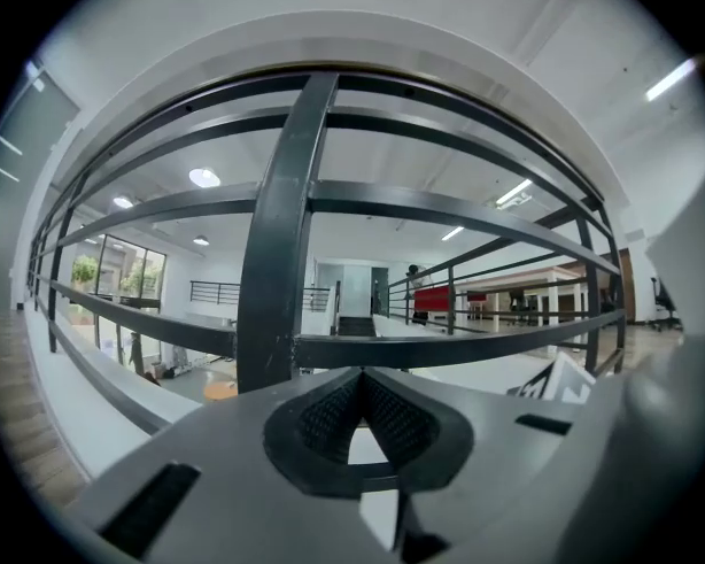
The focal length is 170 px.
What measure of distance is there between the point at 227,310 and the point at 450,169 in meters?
8.51

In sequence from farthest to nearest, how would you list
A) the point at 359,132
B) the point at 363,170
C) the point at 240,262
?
1. the point at 240,262
2. the point at 363,170
3. the point at 359,132

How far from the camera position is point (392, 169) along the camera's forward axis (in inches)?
146.93

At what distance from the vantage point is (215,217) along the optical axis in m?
5.19

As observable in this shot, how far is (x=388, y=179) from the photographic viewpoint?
4.13 meters

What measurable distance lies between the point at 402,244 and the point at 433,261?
151.0 centimetres

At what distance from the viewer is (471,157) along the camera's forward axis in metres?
2.69

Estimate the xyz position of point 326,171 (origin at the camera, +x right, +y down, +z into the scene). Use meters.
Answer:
(-0.691, -2.858, 4.034)

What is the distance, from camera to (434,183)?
144.78 inches

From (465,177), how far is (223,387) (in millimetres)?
8084

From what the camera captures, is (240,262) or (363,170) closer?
(363,170)

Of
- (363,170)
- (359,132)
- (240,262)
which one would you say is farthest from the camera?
(240,262)

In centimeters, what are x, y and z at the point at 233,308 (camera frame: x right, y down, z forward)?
(-465.6, 103.6, 606.8)

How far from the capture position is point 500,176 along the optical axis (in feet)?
9.41

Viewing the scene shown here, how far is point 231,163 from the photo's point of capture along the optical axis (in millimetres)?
3302

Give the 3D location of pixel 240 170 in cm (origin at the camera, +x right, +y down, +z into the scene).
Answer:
(-290.8, -284.9, 359.3)

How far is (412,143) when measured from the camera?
2854mm

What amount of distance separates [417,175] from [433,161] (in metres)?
0.59

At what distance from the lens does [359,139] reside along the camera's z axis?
2.96m

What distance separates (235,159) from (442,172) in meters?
4.87

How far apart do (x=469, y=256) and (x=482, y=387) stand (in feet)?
3.98

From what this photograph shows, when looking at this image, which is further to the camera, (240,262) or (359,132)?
(240,262)
